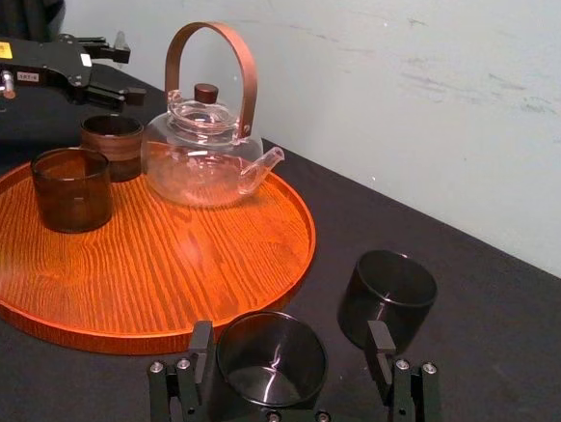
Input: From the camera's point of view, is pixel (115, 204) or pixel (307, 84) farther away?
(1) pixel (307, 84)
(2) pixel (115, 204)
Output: (1) pixel (307, 84)
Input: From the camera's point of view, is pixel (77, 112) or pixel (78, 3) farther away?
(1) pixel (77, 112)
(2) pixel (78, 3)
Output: (2) pixel (78, 3)
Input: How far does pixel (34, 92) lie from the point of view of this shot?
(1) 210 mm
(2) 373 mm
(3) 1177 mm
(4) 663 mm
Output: (4) 663 mm
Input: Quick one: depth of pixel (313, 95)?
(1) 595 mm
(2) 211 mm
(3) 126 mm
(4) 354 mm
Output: (1) 595 mm
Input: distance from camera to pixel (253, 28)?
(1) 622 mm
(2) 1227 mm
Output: (1) 622 mm
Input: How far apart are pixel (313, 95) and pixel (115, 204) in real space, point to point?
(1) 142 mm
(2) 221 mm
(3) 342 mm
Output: (3) 342 mm
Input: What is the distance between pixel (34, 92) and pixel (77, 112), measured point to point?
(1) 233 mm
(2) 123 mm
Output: (2) 123 mm
